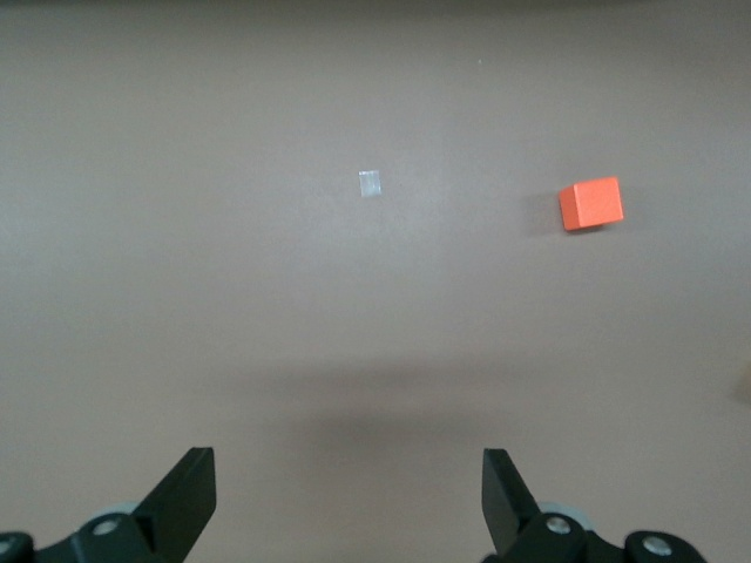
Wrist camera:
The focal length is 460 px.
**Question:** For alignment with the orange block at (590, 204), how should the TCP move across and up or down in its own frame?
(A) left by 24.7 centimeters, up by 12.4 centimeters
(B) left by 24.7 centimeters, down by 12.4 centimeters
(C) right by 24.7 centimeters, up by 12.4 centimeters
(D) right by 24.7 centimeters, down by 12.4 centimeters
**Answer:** C

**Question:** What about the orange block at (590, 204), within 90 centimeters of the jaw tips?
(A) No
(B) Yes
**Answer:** B

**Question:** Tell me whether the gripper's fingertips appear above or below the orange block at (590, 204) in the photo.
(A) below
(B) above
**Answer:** A

